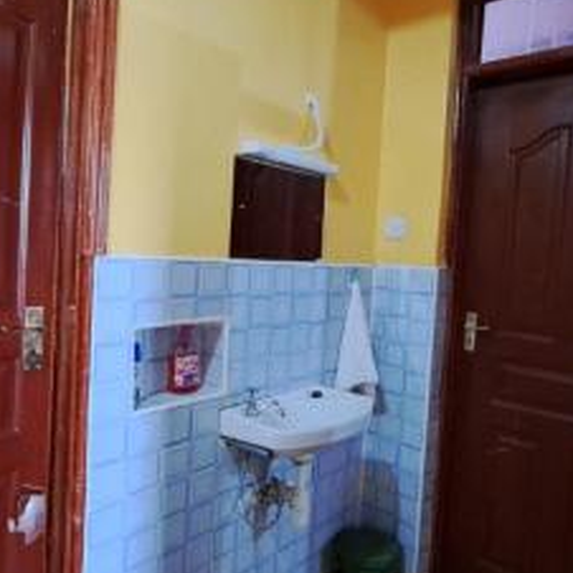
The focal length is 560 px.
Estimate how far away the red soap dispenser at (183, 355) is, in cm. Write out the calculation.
Edge pixels: (185, 324), (185, 394)
Real size ≈ 20.3 cm
Size in pixels = 394 - 324 = 70 px
Distance = focal length · real size / size in pixels = 560 · 20.3 / 70 = 162.4 cm
